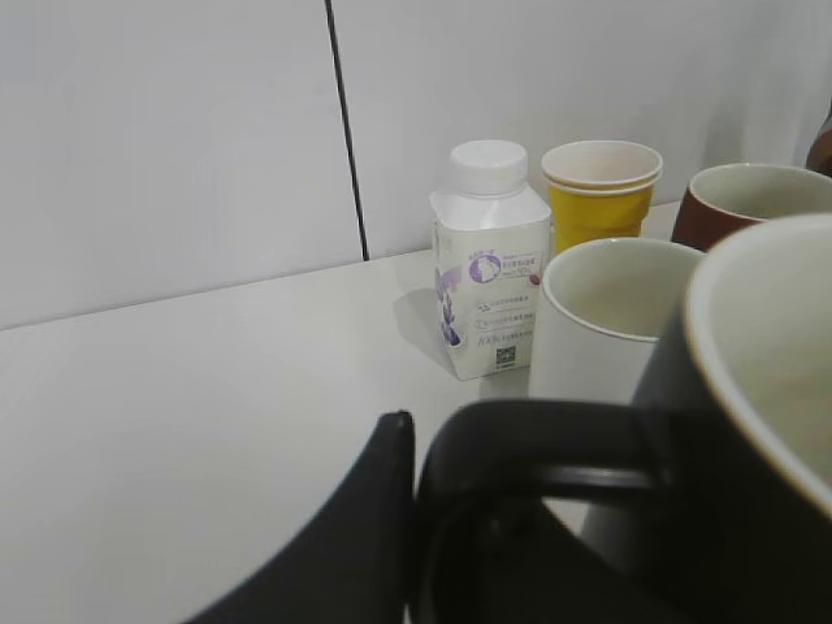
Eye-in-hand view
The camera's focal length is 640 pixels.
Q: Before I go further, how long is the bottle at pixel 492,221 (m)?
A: 0.124 metres
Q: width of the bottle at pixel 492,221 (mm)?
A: 57 millimetres
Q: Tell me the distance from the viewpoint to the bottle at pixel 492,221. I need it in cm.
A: 31.0 centimetres
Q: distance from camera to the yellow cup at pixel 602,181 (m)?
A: 0.366 metres
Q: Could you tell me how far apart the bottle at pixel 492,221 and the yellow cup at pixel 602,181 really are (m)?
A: 0.093 metres
